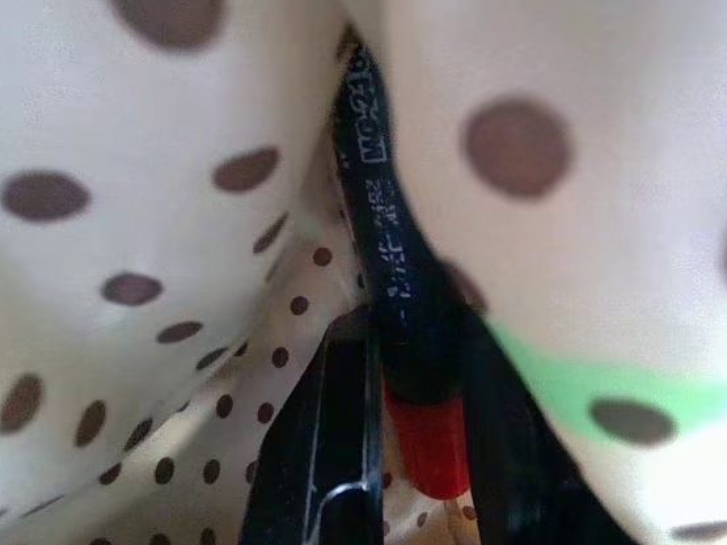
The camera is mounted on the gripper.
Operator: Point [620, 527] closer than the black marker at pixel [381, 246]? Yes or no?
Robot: Yes
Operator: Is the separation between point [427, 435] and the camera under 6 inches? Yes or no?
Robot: Yes
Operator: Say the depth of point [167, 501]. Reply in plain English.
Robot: Along the camera's viewing axis, point [167, 501] is 3.4 inches out.
